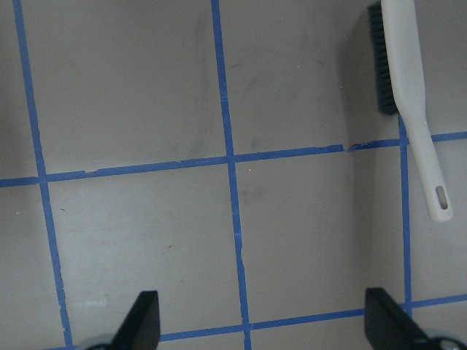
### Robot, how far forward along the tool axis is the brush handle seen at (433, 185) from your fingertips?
In the gripper's forward direction, the gap from the tips to the brush handle seen at (433, 185) measures 23 centimetres.

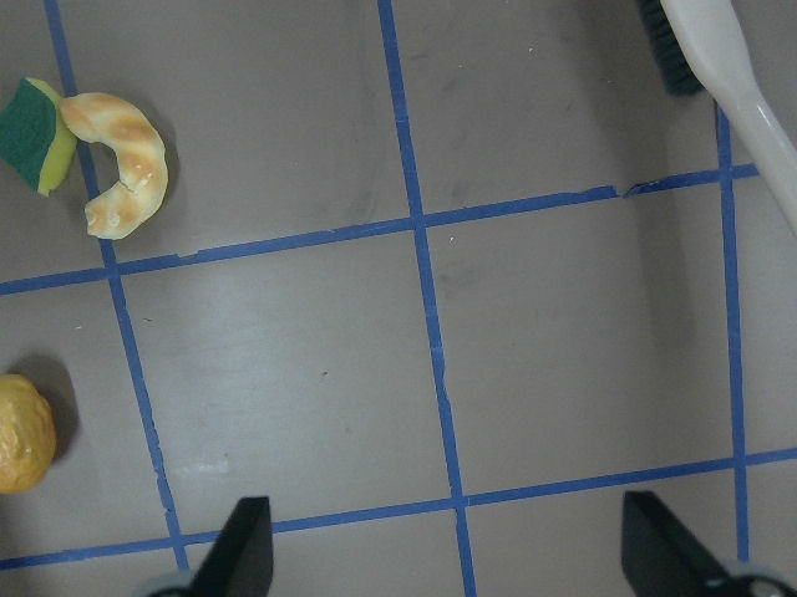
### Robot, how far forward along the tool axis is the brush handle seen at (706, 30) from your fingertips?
In the gripper's forward direction, the gap from the tips to the brush handle seen at (706, 30) measures 23 centimetres.

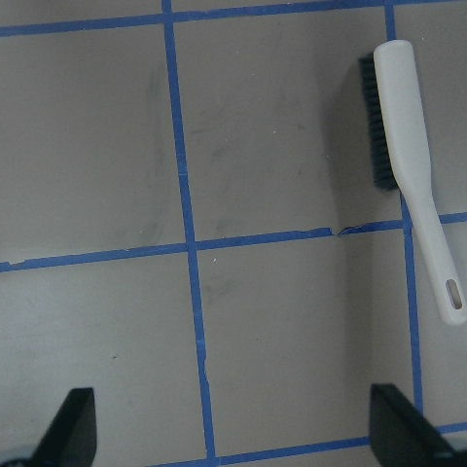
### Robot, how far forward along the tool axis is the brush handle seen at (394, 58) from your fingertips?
In the gripper's forward direction, the gap from the tips to the brush handle seen at (394, 58) measures 29 centimetres.

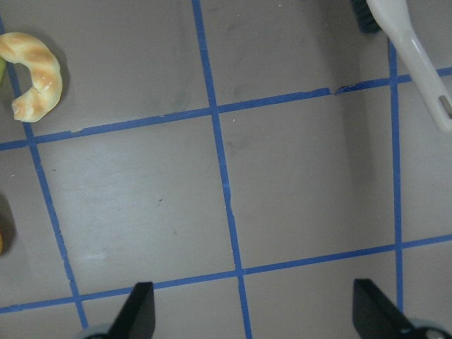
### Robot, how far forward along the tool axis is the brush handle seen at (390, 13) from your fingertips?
In the gripper's forward direction, the gap from the tips to the brush handle seen at (390, 13) measures 22 centimetres.

